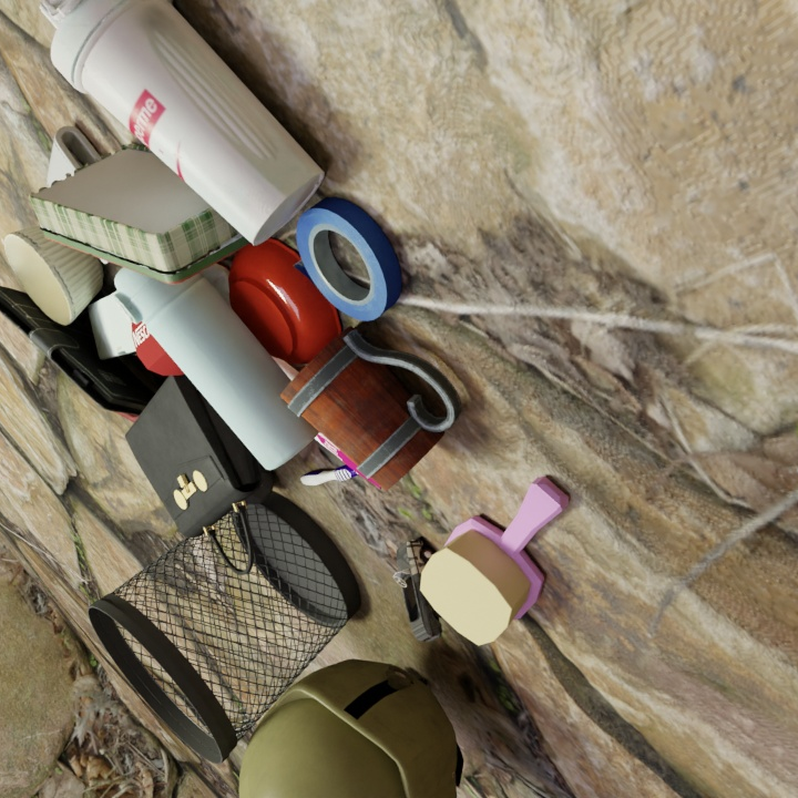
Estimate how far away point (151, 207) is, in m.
0.80
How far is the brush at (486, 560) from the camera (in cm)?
82.3
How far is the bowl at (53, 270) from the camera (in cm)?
112.1
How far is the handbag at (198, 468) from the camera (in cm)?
103.8
